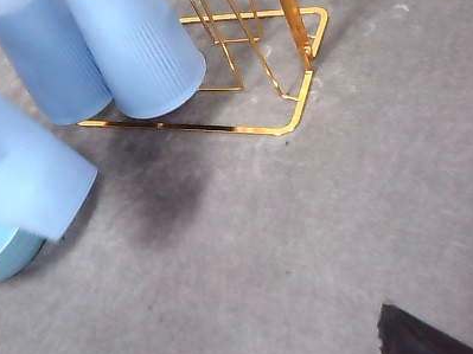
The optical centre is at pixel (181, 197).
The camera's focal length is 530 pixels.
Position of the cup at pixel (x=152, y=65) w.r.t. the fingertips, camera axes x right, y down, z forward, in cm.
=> -2.2, -12.7, 27.1
